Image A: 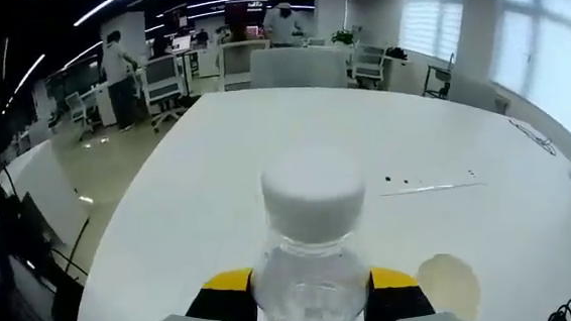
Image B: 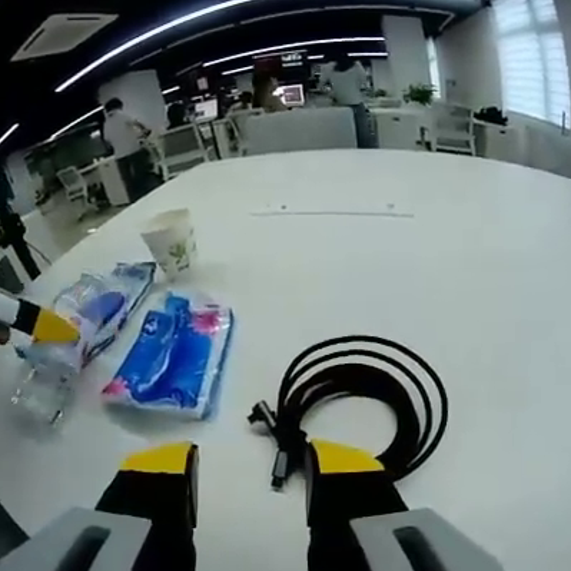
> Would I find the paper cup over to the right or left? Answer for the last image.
left
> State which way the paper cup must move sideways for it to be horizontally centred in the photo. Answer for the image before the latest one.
left
